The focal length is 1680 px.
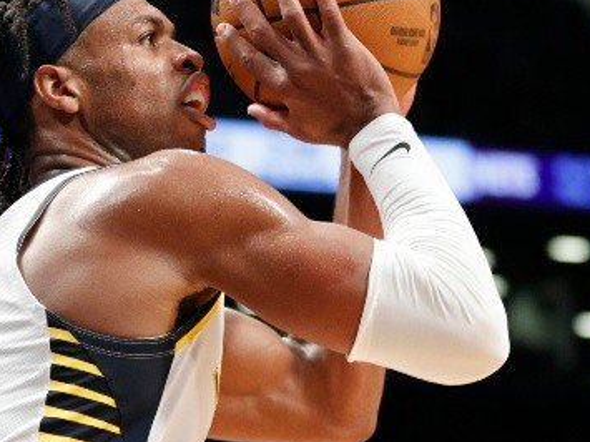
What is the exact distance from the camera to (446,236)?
310 centimetres

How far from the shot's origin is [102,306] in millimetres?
3094

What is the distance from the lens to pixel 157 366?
10.3 feet

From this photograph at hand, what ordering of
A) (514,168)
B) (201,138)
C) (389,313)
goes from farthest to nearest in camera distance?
(514,168) → (201,138) → (389,313)

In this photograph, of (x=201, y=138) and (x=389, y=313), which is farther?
(x=201, y=138)

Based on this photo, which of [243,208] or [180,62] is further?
[180,62]

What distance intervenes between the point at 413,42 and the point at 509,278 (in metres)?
13.3

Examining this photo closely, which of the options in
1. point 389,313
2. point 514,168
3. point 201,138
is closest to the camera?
point 389,313

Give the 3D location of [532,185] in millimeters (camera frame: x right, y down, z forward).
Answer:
(1973, -296, 14126)

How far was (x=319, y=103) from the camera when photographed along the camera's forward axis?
3302 millimetres

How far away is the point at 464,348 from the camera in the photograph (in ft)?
10.0

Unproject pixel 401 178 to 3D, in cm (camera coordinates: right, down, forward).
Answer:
(20, -8, 320)

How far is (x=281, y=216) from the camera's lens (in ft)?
10.1

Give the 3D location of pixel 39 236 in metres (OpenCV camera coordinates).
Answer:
(-0.49, 0.03, 3.22)

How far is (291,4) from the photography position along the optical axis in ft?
10.9

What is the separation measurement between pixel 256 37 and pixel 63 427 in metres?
0.88

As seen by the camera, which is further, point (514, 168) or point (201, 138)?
point (514, 168)

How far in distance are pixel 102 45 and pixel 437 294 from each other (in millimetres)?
1098

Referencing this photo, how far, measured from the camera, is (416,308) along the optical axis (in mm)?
3014

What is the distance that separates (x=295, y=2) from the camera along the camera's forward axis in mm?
3331

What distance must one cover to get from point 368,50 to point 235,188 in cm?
50

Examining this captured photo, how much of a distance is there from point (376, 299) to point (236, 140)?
9.59 meters

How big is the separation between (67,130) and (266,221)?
0.80 metres
